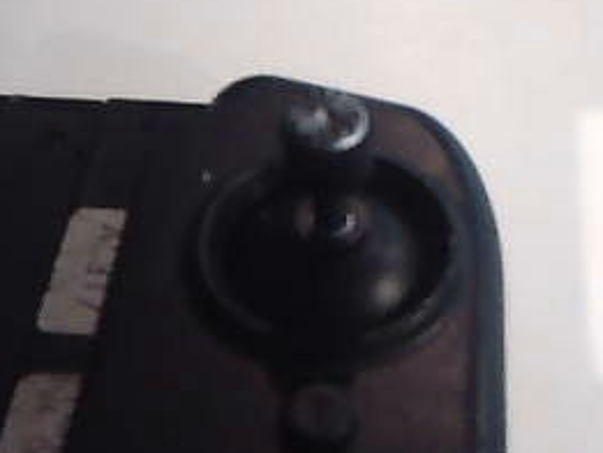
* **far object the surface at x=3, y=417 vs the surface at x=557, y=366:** the surface at x=557, y=366
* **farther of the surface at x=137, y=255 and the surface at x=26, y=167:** the surface at x=26, y=167
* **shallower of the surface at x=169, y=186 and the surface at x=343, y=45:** the surface at x=169, y=186
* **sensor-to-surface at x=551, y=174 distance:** 17.7 cm
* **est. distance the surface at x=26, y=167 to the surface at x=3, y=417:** 3.8 cm
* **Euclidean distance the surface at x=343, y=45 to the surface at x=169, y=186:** 7.7 cm
